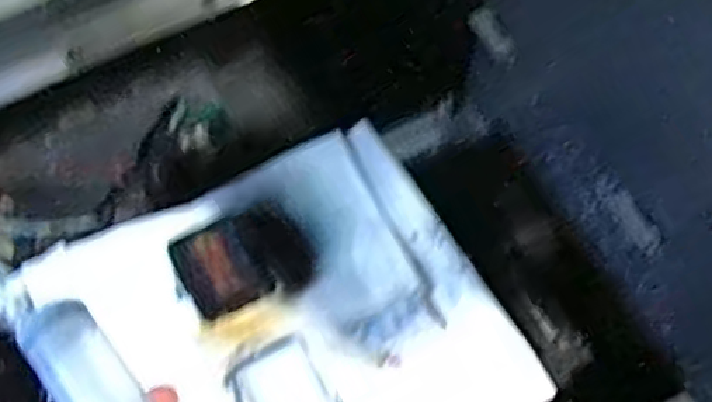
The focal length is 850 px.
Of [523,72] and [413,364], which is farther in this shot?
[523,72]

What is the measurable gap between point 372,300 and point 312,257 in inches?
1.50

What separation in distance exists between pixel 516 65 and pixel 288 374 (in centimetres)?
21.0

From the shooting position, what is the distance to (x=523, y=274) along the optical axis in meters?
0.497

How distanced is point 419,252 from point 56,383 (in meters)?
0.183

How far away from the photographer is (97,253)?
428 millimetres

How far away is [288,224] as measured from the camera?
1.430ft

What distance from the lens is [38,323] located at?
1.122 ft

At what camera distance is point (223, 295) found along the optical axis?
41.0cm

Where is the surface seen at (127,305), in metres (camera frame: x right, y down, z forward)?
(-0.109, 0.050, 0.406)

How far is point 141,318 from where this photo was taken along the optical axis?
40.3cm

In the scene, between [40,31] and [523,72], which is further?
[523,72]

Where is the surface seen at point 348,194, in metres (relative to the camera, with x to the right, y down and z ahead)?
(-0.003, -0.003, 0.444)

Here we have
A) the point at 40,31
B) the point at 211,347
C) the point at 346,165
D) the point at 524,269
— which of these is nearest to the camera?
the point at 40,31

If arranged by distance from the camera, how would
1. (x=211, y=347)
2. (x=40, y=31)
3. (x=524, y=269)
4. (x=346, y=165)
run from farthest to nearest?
(x=524, y=269), (x=346, y=165), (x=211, y=347), (x=40, y=31)

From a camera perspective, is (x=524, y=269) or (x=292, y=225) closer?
(x=292, y=225)

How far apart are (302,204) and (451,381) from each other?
119mm

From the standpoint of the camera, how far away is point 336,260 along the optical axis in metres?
0.428

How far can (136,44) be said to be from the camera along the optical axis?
36.8cm

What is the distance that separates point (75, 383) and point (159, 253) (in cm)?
10.9

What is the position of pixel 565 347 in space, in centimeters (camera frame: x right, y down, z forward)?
(11.8, 8.3, 47.3)

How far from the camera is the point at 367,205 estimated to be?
0.441 meters

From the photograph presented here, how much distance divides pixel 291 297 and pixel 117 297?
0.272 feet
